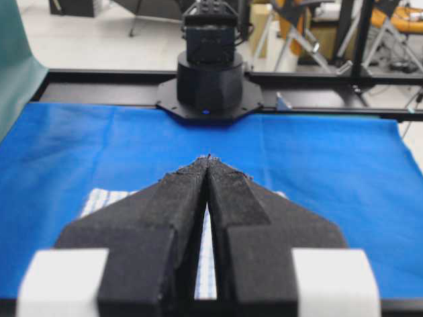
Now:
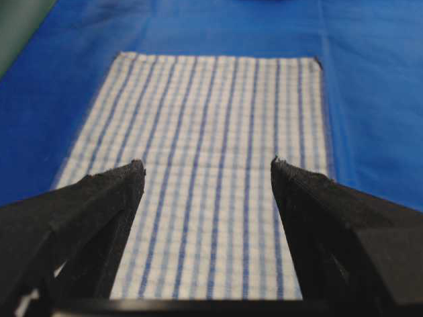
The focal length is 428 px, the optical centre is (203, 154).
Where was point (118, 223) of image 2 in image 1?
on the gripper
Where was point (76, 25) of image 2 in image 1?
[27, 158]
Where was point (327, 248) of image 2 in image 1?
on the gripper
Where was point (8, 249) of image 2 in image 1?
on the gripper
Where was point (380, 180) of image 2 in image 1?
out of view
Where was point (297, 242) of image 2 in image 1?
on the gripper
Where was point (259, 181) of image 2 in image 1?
out of view
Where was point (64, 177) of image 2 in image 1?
out of view
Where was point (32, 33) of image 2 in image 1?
out of view
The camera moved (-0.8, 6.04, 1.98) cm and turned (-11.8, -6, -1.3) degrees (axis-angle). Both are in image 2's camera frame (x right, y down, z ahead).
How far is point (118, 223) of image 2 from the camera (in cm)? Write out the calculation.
Match in image 1: it moves with the camera, so can't triangulate
Depth by eye ≈ 14.1 cm
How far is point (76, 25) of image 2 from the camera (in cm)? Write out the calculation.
Match in image 1: (27, 158)
Lens distortion: small
Without the rotation = (27, 158) rotated by (11.8, 6, 1.3) degrees = (76, 67)
Shift in y = 67 - 25 = 42 px
Pixels from centre = 67 - 154 = -87 px
Depth = (focal length * move down - pixels from centre * move ahead) / shift = (428 * 6.04 - (-87) * 1.98) / 42 = (2585.12 - (-172.26)) / 42 = 2757.38 / 42 = 65.7 cm
